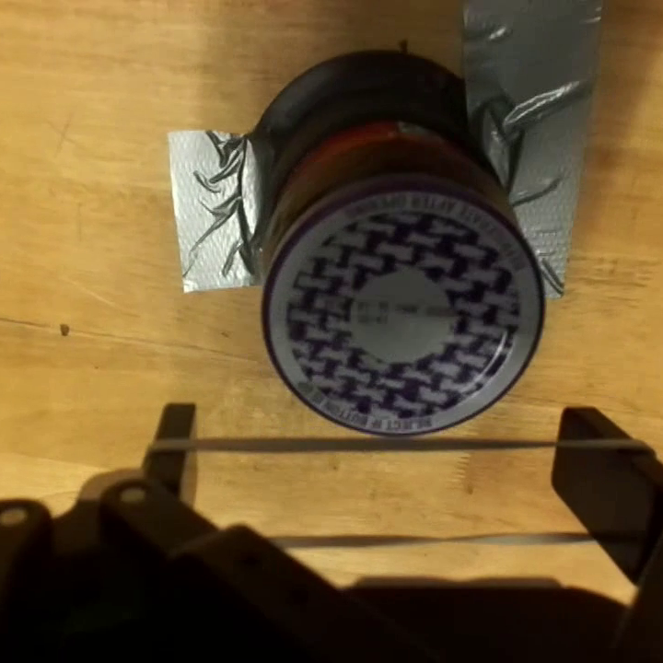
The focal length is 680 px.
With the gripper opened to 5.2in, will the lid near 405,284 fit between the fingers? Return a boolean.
True
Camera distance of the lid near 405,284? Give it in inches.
5.9in
